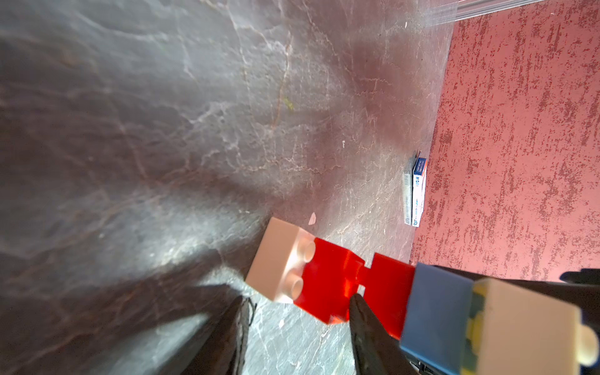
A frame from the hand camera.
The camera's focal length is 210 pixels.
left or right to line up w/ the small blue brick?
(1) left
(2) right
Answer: 2
